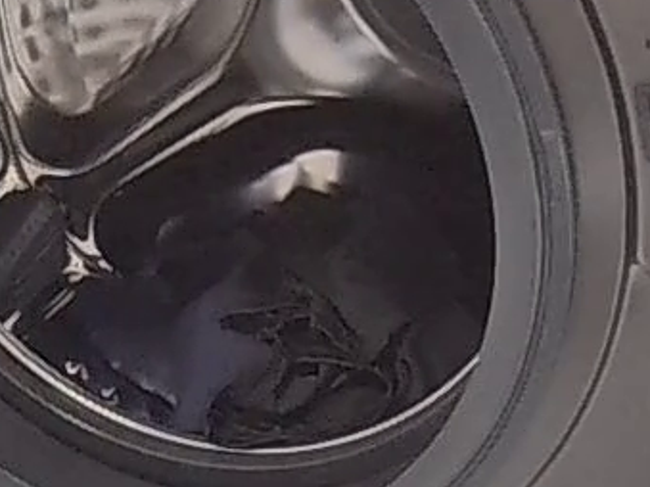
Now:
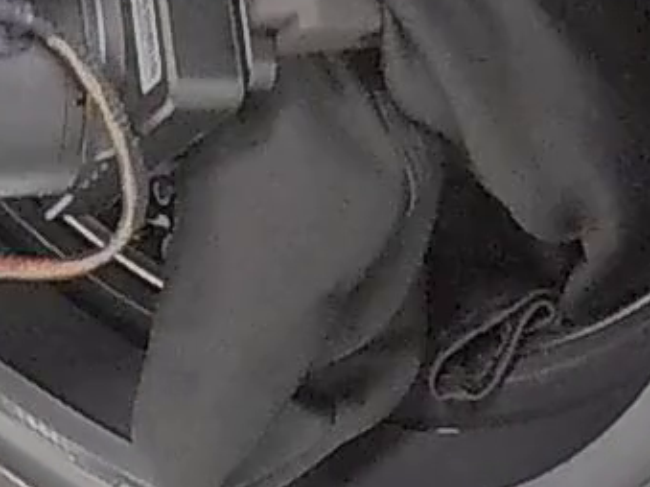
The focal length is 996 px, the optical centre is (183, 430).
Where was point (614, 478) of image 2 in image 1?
[453, 463]
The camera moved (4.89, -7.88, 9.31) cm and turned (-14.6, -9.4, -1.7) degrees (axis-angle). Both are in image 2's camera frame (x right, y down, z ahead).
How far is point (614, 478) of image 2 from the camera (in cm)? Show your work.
Match in image 1: (453, 463)
Lens distortion: too large to triangulate
Depth by eye: about 21.7 cm
